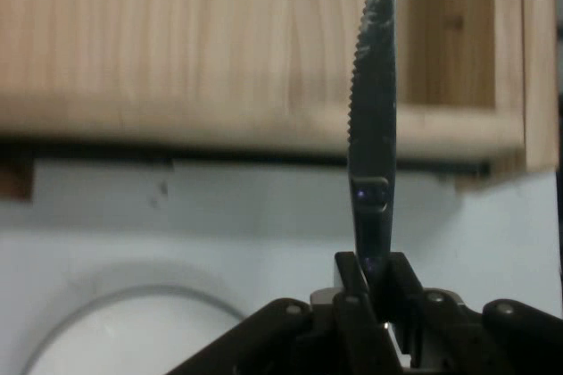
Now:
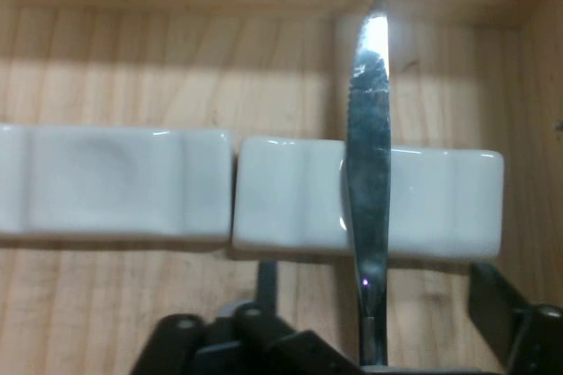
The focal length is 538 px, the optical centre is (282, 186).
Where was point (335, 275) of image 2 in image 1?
out of view
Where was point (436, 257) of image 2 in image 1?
out of view
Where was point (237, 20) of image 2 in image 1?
out of view
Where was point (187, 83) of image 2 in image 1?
out of view
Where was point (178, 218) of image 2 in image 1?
out of view
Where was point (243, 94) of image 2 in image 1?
out of view
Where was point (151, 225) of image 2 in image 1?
out of view
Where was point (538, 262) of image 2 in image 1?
out of view
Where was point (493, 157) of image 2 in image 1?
out of view
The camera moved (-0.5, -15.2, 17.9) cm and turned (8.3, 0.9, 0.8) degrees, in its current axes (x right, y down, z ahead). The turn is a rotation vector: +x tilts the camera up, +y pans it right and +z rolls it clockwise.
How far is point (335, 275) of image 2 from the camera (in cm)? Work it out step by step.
Same point in image 1: out of view, so can't triangulate
Estimated depth ≈ 22.9 cm
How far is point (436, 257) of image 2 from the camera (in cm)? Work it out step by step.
Same point in image 1: out of view, so can't triangulate
Estimated depth ≈ 21.8 cm
